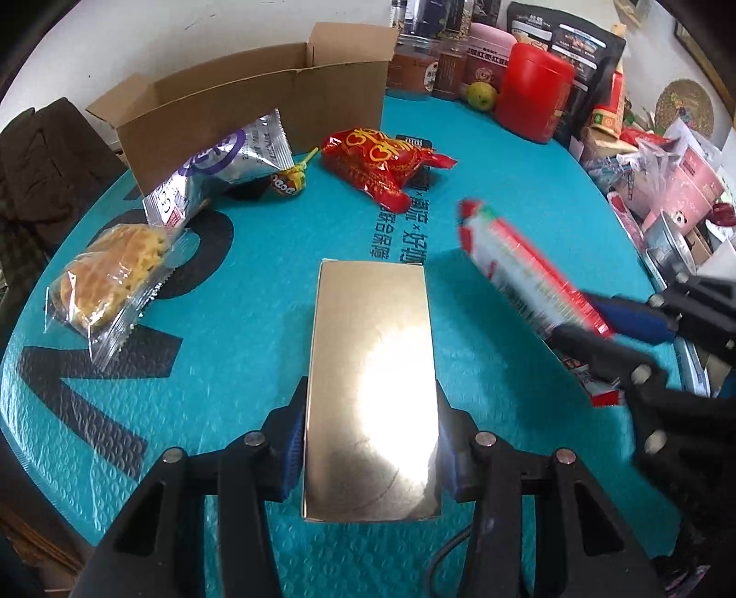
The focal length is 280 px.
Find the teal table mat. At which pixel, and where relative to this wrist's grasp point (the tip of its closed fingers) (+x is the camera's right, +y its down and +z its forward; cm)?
(258, 285), offset (-6.1, -4.9, 2.0)

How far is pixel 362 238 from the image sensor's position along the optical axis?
17.4cm

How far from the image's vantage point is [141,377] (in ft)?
0.38

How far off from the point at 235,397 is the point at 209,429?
0.069ft

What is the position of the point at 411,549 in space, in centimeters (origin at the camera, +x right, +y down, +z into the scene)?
(1.9, 10.4, 8.9)

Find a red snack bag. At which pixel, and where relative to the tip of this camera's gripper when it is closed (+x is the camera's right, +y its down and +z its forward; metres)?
(382, 161), offset (0.011, -0.135, 0.040)

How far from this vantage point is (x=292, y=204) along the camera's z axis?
186 millimetres

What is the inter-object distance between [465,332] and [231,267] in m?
0.14

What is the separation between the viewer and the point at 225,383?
122 mm

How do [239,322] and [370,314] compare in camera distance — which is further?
[239,322]

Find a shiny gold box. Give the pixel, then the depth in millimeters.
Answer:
(371, 391), 91 millimeters

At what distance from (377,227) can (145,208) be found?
0.19 meters

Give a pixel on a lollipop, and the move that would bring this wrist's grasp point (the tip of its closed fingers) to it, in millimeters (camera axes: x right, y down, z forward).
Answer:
[290, 180], offset (-52, -124, 42)

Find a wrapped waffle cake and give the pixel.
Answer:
(110, 281)

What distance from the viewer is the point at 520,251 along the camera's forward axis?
0.380 feet

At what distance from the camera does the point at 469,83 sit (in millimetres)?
340

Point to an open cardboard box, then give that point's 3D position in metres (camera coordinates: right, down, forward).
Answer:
(249,106), at (-0.087, -0.151, 0.155)

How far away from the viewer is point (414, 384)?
3.67 inches

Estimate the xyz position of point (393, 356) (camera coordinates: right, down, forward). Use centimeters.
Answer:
(0.9, 1.6, 9.8)

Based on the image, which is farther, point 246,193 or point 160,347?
point 246,193

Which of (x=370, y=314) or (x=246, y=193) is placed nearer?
(x=370, y=314)

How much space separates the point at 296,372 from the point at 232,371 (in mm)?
33

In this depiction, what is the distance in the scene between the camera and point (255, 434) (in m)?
0.08
